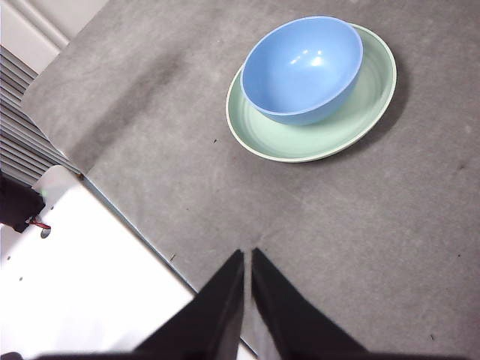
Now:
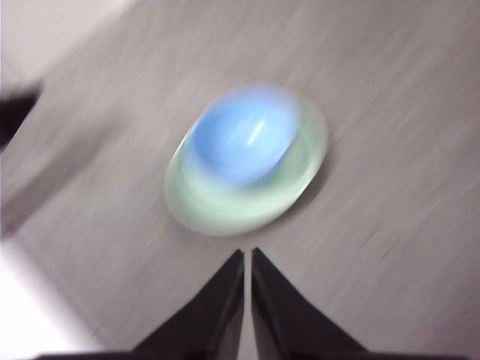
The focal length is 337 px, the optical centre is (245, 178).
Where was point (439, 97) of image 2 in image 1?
out of view
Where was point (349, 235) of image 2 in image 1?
[432, 169]
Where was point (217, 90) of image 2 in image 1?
[273, 10]
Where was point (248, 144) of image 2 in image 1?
[311, 68]
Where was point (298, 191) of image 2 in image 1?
[370, 121]
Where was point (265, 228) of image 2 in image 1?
[331, 163]
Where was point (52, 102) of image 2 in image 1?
[106, 40]
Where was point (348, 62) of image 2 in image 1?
out of view
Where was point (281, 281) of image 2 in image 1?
on the gripper
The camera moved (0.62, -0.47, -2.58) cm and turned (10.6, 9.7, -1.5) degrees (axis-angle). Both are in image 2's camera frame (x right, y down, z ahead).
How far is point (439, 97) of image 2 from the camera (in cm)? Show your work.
In image 1: out of view, so can't triangulate
Depth ≈ 46.4 cm
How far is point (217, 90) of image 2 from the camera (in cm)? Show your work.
In image 1: (273, 10)
Lens distortion: small
With the camera's turn undone = (273, 10) rotated by (-10.6, -9.7, 1.5) degrees = (219, 82)
Disparity in y = 82 - 90 = -8 px, too small to triangulate
Depth ≈ 57.6 cm
